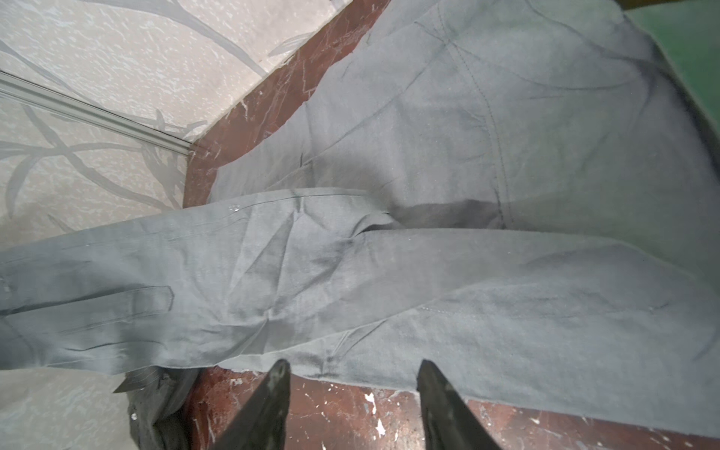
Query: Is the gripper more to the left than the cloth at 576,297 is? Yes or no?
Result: yes
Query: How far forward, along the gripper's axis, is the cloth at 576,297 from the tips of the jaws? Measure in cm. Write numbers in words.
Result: six centimetres
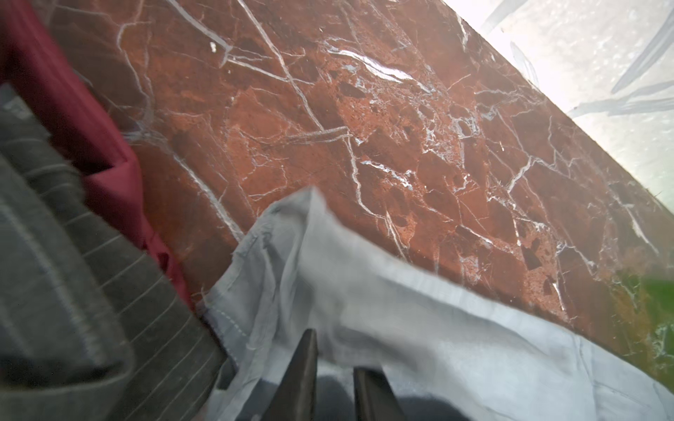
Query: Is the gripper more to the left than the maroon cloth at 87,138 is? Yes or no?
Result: no
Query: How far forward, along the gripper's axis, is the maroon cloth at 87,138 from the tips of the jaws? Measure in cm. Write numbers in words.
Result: five centimetres
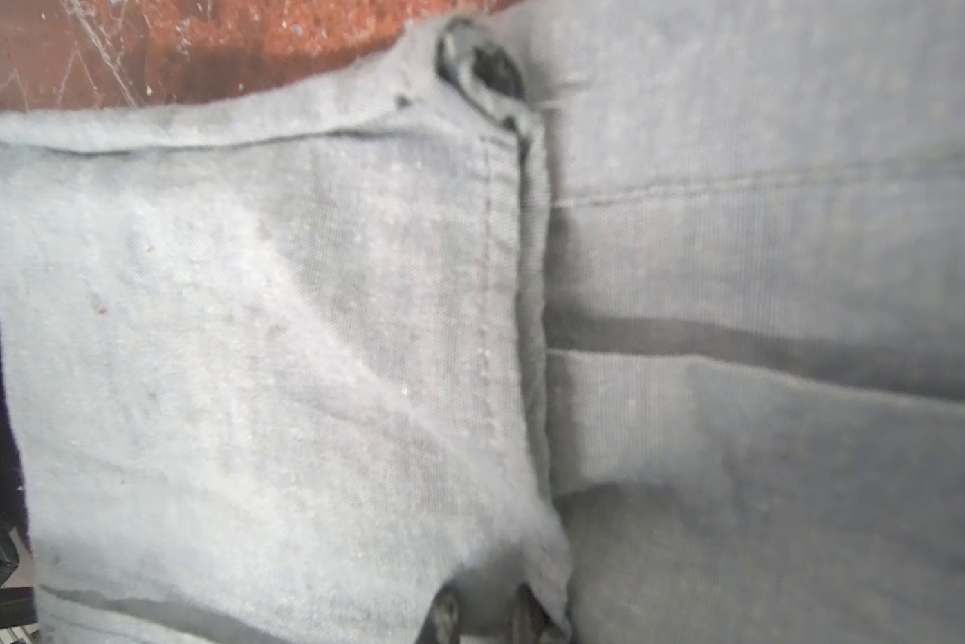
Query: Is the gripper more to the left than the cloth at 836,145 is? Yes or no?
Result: yes
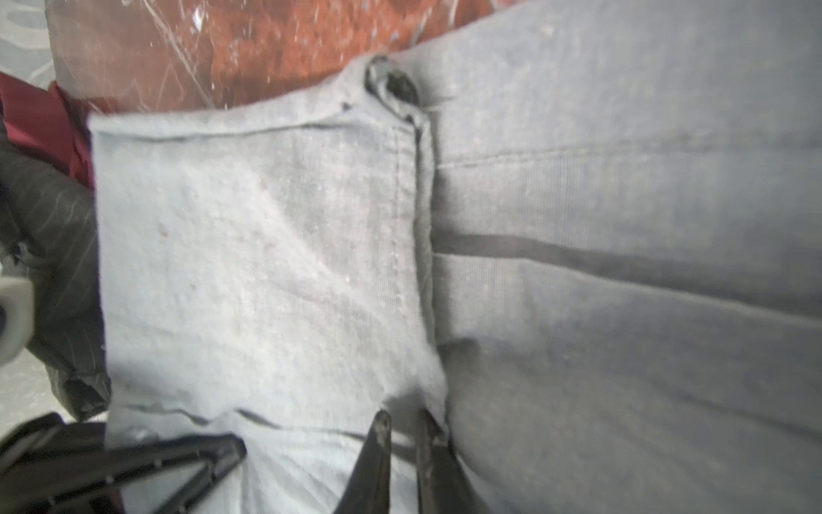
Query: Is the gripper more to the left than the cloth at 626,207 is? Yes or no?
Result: yes
